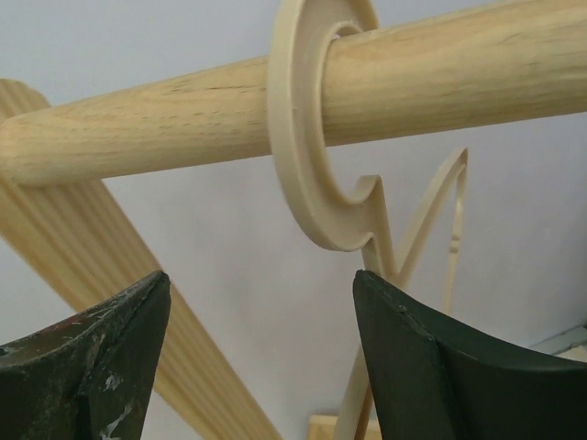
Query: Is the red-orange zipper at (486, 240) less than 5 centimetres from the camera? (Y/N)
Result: I don't see the red-orange zipper anywhere in the frame.
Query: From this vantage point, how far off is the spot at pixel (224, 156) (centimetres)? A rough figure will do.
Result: That's 12 centimetres.
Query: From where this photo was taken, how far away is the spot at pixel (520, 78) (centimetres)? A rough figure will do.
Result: Estimated at 9 centimetres.
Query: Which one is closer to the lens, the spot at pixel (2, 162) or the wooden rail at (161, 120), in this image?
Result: The nearer one is the wooden rail at (161, 120).
